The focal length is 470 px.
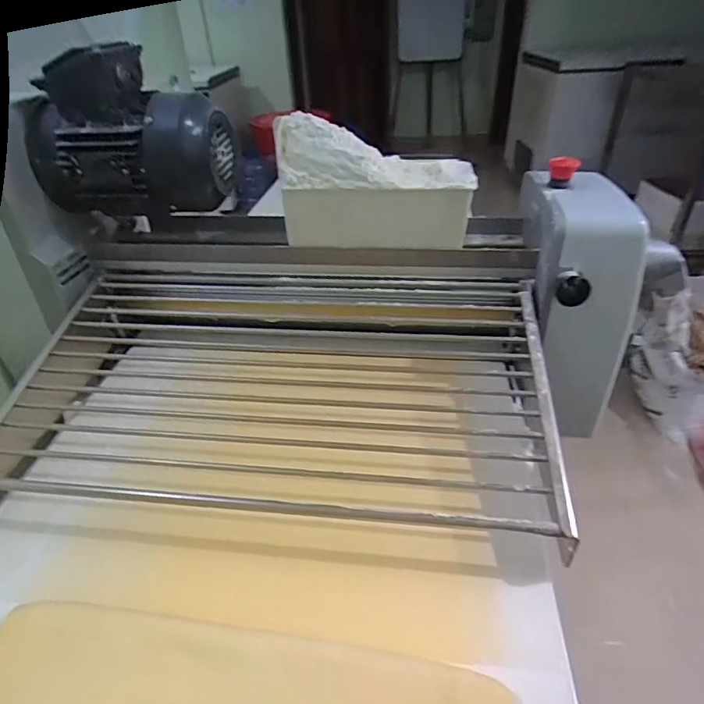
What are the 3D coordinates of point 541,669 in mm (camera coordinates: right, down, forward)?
(157, 263, 391)

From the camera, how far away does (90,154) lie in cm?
61.7

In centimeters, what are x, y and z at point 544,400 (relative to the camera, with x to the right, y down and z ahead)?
(21.3, 5.3, 52.3)

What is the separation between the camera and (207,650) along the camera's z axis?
39.6cm

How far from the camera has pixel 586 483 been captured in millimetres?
1789

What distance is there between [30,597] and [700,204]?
2.650 metres

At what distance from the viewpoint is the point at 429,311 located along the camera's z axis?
64.0cm

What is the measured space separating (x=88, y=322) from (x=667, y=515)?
190.6 centimetres

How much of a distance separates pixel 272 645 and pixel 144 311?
47.3cm

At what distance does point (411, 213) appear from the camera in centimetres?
61.6

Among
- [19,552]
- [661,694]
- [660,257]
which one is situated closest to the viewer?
[19,552]

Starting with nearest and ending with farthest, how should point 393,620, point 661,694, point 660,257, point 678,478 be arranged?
point 393,620
point 660,257
point 661,694
point 678,478

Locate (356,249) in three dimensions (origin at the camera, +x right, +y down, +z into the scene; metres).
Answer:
(0.006, -0.145, 0.667)

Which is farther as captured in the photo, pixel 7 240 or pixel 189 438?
pixel 7 240

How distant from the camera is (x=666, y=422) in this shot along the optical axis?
71.98 inches

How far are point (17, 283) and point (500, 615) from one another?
2.447 ft

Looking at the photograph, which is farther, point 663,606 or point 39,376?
point 663,606

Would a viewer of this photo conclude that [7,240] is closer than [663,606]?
Yes

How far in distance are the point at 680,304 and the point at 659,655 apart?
1.299m

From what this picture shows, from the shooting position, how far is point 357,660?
1.274ft

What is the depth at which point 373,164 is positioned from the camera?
610 mm

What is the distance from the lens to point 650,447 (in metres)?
1.817

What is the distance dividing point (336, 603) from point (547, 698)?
18.8cm
